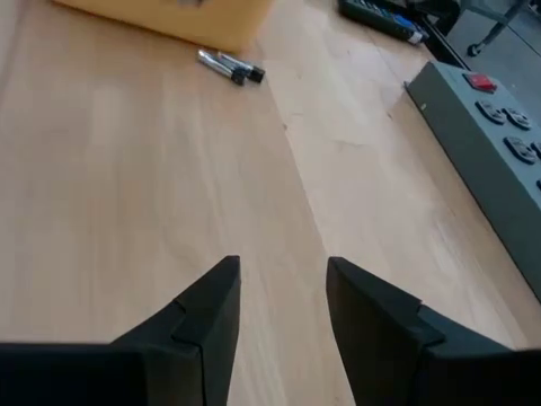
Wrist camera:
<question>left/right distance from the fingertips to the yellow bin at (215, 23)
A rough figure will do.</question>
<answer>left 4 cm</answer>
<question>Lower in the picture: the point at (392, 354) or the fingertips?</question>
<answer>the point at (392, 354)</answer>
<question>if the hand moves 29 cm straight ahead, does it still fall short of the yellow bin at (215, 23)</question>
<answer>no</answer>
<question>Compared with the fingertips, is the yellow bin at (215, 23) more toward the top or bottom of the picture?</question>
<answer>top</answer>
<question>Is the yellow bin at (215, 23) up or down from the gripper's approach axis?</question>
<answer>up</answer>
